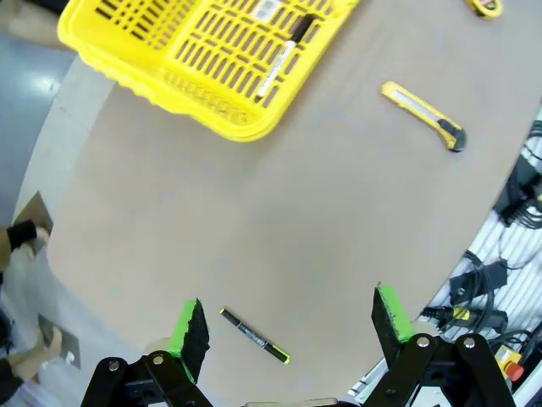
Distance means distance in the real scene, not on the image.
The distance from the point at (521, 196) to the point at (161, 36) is 71.5cm.
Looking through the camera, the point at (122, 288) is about 46.1cm away.
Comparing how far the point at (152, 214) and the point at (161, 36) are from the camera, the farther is the point at (152, 214).
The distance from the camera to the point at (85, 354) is 154.6cm.
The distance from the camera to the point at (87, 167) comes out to 44.2cm.
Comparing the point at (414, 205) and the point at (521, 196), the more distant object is the point at (521, 196).
